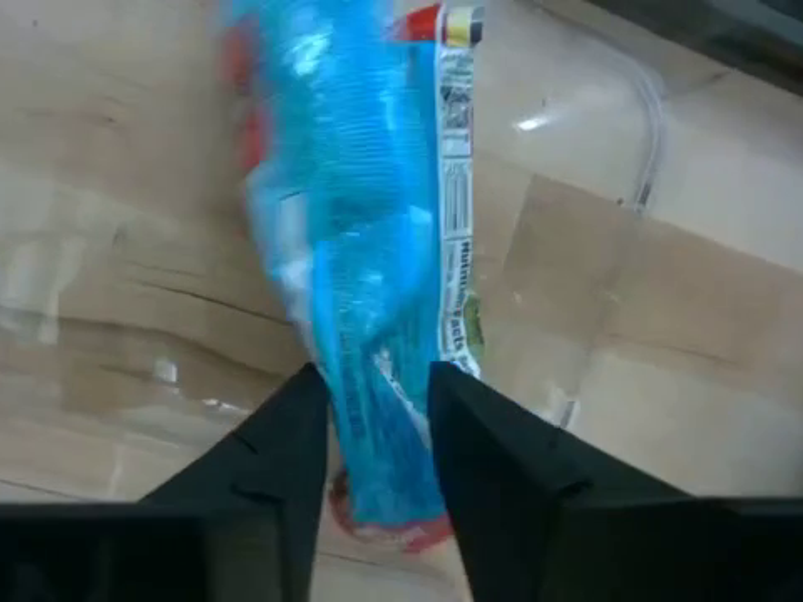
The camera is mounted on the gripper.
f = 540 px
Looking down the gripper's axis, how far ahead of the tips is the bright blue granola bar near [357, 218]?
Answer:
6 mm.
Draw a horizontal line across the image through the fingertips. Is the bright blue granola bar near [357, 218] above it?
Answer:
Yes.
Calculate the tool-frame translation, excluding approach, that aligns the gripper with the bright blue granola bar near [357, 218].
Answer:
Left 7 mm and up 35 mm.
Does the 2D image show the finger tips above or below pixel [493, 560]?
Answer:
Above.
